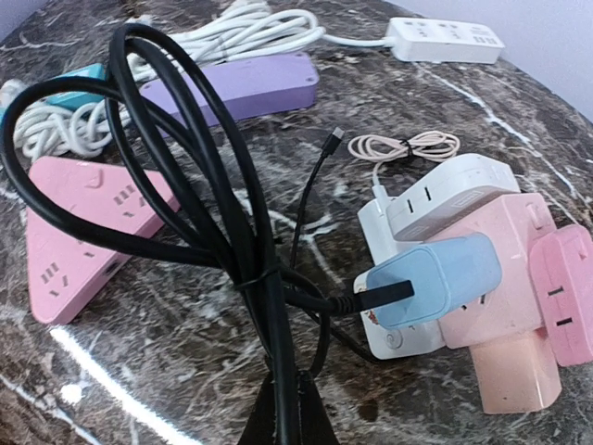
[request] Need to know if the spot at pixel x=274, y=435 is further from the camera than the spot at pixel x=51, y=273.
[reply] No.
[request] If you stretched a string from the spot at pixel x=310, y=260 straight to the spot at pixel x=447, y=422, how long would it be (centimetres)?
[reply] 16
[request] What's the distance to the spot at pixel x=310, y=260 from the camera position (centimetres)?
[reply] 23
